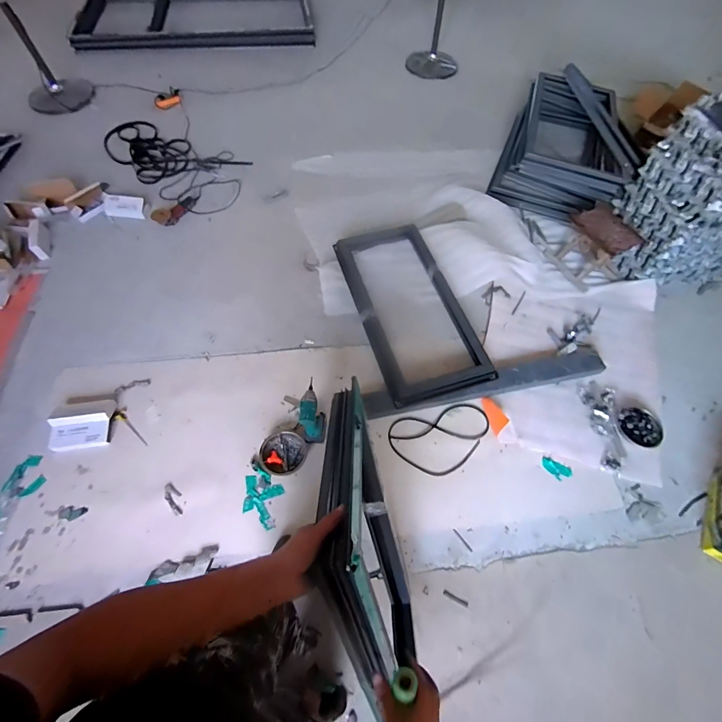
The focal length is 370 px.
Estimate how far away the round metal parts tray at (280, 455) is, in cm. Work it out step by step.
Edge pixels: (258, 452), (308, 452)
True size: about 19.7 cm
Size in the image = 308 - 258 = 50 px
Distance = focal length * true size / size in the image = 370 * 19.7 / 50 = 145.8 cm
